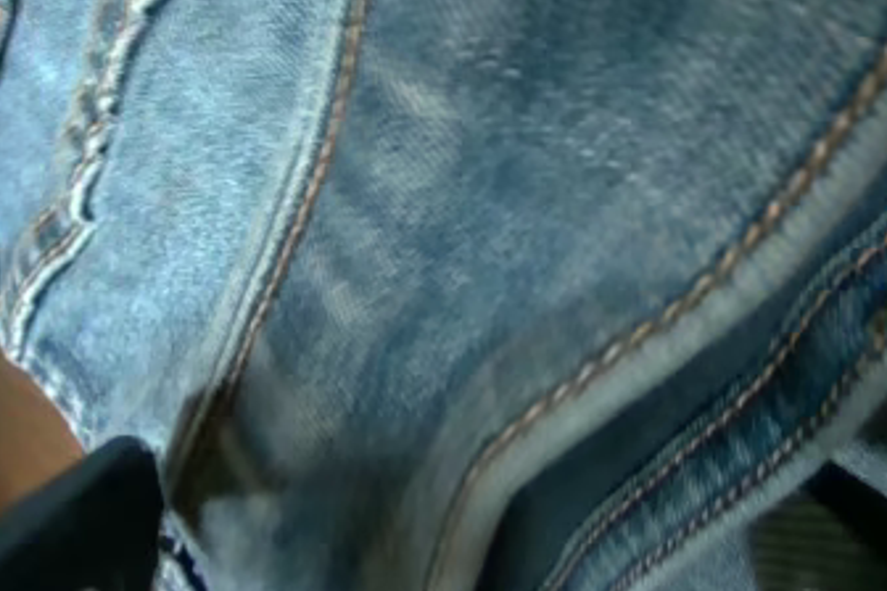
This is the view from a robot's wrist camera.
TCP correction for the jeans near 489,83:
4mm to the right / 43mm up
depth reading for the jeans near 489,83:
86mm
